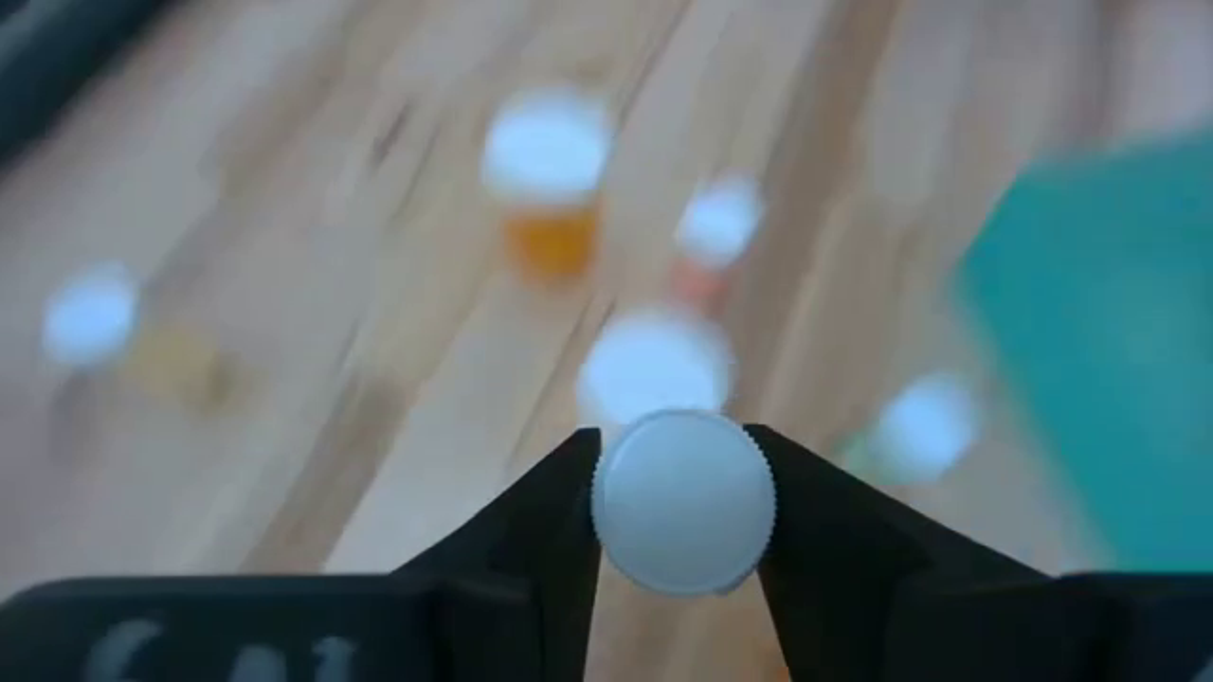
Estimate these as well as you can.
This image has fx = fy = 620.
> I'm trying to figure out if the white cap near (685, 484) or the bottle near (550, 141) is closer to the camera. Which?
The white cap is closest.
